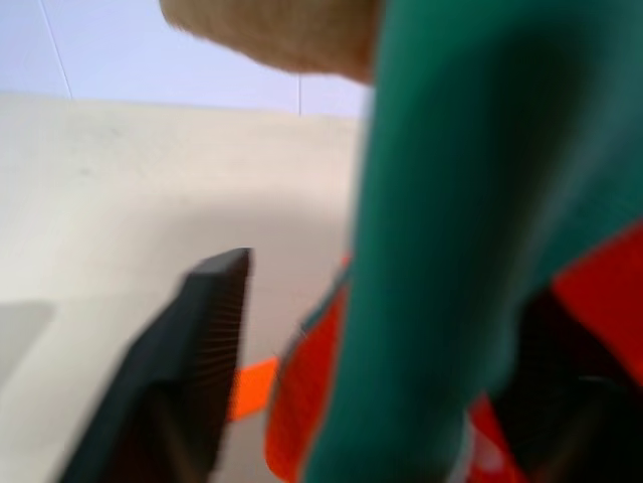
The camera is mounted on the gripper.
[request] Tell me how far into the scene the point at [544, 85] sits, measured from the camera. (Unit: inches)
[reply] 2.2
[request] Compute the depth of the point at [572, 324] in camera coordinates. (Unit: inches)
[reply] 2.7
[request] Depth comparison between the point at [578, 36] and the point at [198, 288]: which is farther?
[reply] point at [198, 288]
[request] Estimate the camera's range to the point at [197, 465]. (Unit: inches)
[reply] 2.6
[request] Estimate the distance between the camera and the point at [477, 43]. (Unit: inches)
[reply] 2.1
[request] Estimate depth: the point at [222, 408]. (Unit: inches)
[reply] 2.9
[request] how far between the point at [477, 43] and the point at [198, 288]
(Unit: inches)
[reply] 2.4
